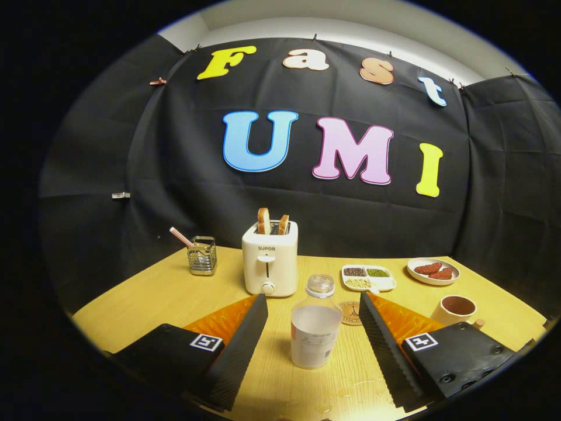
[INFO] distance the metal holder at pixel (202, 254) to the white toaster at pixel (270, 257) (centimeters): 21.6
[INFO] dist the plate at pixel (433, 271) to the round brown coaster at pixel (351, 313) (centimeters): 38.0
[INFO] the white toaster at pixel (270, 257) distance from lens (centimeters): 36.8
